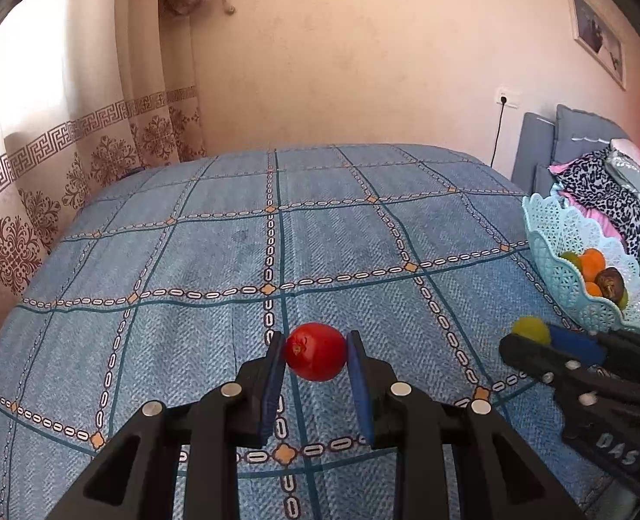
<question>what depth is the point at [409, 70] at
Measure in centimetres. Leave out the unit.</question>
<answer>92.5</answer>
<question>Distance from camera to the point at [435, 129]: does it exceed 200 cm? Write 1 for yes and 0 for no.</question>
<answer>0</answer>
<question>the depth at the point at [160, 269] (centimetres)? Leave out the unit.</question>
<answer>22.0</answer>
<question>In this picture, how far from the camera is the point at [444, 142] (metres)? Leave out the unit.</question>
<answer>1.153</answer>
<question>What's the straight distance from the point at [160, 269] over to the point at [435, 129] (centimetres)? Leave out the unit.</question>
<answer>131.6</answer>
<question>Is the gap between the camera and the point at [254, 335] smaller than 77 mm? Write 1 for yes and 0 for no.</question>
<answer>0</answer>
